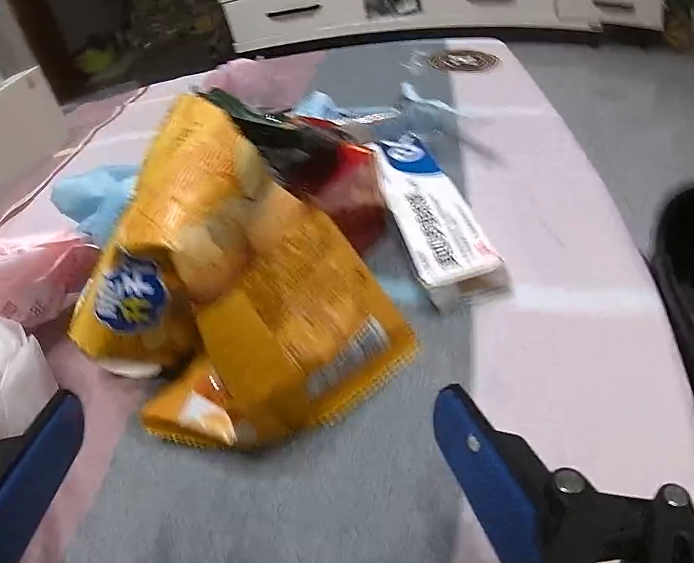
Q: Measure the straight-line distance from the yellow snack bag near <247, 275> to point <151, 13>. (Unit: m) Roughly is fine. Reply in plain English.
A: The yellow snack bag near <247, 275> and point <151, 13> sit about 2.06 m from each other.
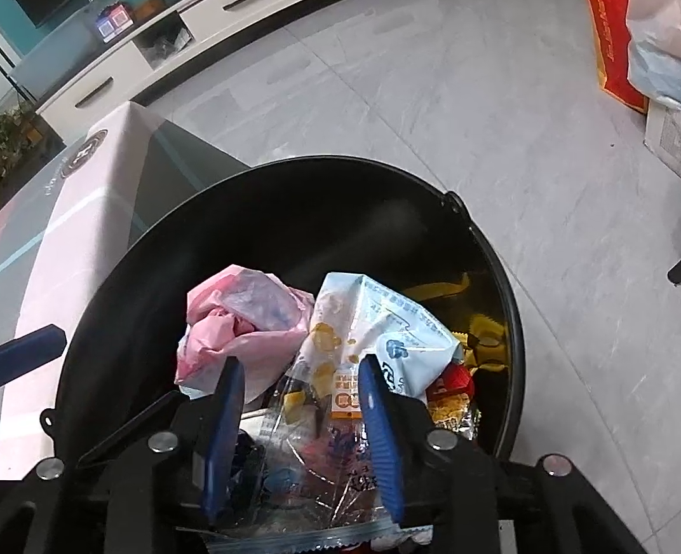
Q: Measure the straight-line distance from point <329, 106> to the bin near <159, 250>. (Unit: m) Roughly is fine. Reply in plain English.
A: Point <329, 106> and the bin near <159, 250> sit about 0.90 m from each other.
